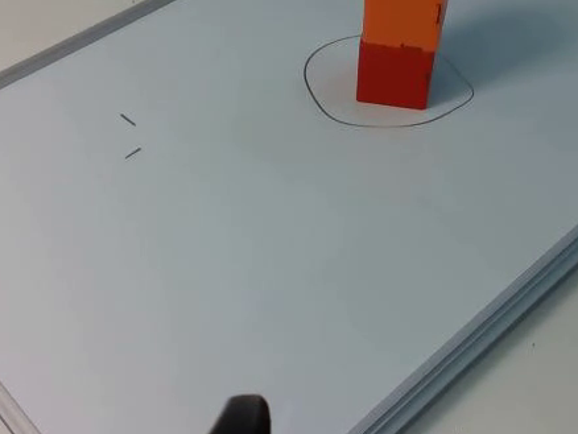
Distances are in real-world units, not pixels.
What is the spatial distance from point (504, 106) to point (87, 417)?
1.127 ft

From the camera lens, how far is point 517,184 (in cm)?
51.5

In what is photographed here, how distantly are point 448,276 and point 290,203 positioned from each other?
109 millimetres

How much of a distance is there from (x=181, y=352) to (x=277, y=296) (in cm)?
6.3

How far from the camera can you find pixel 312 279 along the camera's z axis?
47.1cm

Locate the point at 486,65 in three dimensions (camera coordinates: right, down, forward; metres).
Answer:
(0.145, -0.112, 0.595)

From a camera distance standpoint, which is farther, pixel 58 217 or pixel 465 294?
pixel 58 217

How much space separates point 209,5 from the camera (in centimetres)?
65.9

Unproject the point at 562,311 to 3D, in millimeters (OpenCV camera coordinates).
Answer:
(155, 54, 457)

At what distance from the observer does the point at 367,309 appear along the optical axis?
0.456 metres

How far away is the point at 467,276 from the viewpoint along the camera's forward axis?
1.539ft

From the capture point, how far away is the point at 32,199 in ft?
1.715

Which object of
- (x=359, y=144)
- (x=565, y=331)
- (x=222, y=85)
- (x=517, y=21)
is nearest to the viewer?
(x=565, y=331)

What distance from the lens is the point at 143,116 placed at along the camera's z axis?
0.571m

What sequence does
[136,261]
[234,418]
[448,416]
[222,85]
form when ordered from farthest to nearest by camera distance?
[222,85] → [136,261] → [448,416] → [234,418]

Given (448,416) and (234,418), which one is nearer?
(234,418)

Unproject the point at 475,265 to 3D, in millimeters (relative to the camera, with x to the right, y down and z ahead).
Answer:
(110, 29, 474)

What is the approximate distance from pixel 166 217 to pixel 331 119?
0.136 meters

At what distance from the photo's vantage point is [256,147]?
1.789 feet

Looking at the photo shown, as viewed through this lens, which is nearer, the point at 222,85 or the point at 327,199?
the point at 327,199

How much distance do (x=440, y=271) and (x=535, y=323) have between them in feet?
0.198

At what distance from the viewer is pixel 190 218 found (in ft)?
1.661

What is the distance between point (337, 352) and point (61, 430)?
0.483 feet
